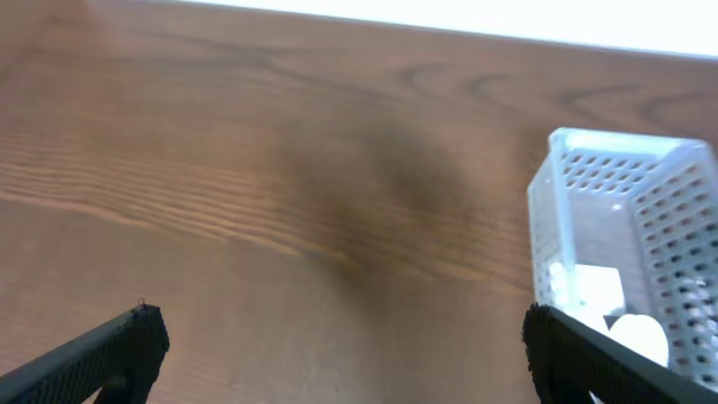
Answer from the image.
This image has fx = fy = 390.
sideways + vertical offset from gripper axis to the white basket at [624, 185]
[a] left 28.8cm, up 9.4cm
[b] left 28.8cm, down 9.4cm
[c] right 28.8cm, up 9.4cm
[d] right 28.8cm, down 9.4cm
d
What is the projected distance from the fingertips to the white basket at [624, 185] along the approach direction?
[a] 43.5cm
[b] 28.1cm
b
